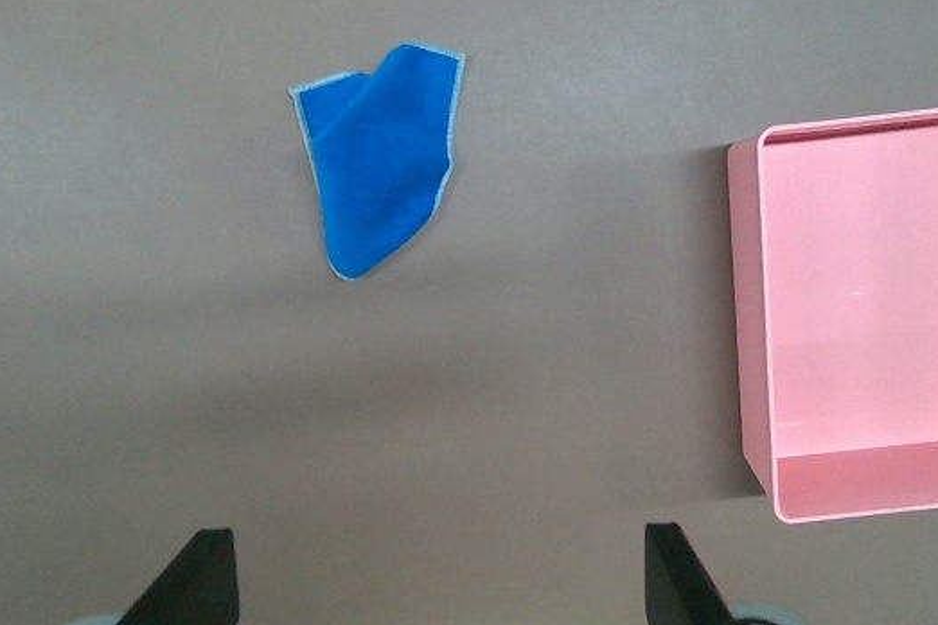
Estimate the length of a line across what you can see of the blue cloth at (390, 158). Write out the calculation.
Real size: about 12.5 cm
Endpoints: (314, 176), (451, 145)
Apparent size = sqrt((451 - 314)^2 + (176 - 145)^2) = 140 px
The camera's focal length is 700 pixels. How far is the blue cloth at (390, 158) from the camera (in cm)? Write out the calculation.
Distance = focal length * real size / apparent size = 700 * 12.5 / 140 = 62.5 cm
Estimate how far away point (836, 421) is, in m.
0.661
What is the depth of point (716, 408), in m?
0.660
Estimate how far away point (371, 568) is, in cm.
69.5
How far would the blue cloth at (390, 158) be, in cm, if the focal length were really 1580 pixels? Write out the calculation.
Distance = focal length * real size / apparent size = 1580 * 12.5 / 140 = 141.1 cm
